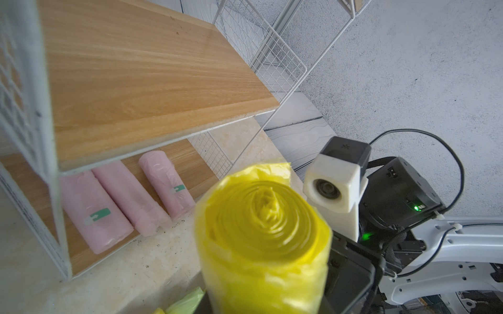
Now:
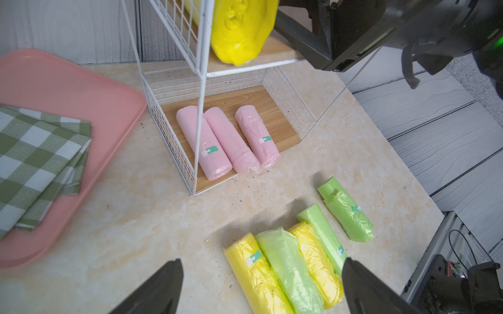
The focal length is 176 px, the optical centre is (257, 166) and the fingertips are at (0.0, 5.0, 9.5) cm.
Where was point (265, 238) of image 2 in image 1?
[179, 310]
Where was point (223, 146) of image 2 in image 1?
[120, 205]
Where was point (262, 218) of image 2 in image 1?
[177, 281]
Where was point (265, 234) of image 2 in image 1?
[178, 306]
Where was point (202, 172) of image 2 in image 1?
[85, 245]
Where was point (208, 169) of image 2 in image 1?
[95, 240]
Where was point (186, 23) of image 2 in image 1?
[20, 113]
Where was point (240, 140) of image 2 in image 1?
[144, 194]
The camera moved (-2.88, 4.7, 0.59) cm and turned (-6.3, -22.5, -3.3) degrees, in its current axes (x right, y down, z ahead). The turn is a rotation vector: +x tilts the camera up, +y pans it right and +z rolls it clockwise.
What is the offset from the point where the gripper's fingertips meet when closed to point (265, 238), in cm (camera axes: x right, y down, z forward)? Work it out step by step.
Match in image 1: (179, 310)
Lens distortion: small, but non-square pixels can throw off triangulation
Depth: about 28.3 cm
Right of the camera: about 1.3 cm
Down from the camera: about 10.8 cm
From the fingertips = (right, down, depth) - fingertips = (1.3, 10.8, 28.3) - (0.0, 5.0, 9.5) = (1.3, 5.8, 18.8) cm
Is that point where the fingertips would close? no
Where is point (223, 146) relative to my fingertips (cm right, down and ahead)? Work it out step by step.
Match in image 1: (120, 205)
Lens distortion: small, but non-square pixels can throw off triangulation
Depth: about 32.7 cm
Right of the camera: about -6.4 cm
Down from the camera: about -3.4 cm
From the fingertips = (right, down, depth) - fingertips = (-6.4, -3.4, 32.7) - (0.0, 5.0, 9.5) = (-6.4, -8.4, 23.2) cm
Is that point where the fingertips would close? no
